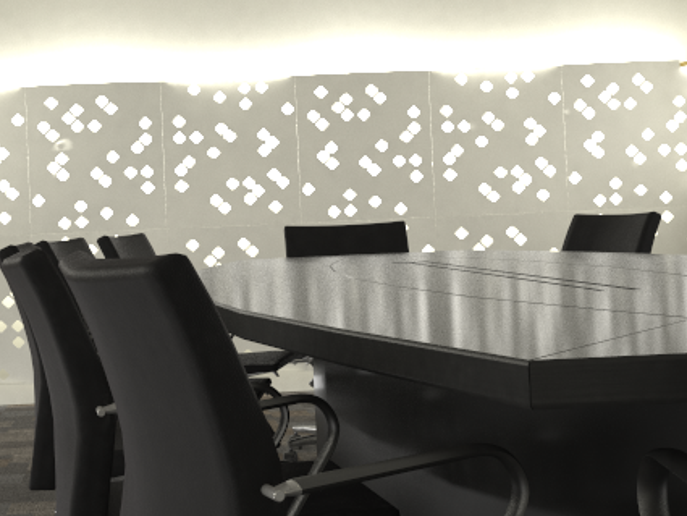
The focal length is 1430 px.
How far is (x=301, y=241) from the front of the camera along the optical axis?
4850 mm

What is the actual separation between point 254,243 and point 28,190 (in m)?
1.02

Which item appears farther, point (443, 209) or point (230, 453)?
point (443, 209)

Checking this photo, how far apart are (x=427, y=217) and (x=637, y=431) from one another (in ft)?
15.7

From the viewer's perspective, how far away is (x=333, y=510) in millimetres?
1971

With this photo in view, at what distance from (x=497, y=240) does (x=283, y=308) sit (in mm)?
4493

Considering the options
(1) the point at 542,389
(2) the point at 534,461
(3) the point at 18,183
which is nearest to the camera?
(1) the point at 542,389

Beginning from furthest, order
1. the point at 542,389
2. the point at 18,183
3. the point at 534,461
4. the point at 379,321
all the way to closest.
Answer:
1. the point at 18,183
2. the point at 534,461
3. the point at 379,321
4. the point at 542,389

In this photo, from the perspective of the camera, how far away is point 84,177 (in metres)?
6.22

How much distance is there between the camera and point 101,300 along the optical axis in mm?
1389

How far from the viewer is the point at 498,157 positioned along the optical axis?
6461 mm

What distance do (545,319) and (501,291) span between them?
0.57 metres

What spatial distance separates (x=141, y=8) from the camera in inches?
251

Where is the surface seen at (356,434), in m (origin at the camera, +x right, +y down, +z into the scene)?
(0.02, 0.32, 2.62)

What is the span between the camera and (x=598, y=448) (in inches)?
67.8

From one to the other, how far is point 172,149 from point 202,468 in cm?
501

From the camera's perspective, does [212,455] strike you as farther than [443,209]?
No

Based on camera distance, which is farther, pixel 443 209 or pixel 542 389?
pixel 443 209

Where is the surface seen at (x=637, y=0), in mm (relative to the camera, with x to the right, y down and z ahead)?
(1333, -1176, 6686)

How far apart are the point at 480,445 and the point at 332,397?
1.49m

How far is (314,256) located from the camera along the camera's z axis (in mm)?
4843

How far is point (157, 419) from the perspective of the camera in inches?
54.7

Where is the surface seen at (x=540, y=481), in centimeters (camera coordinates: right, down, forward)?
(24, 28, 186)
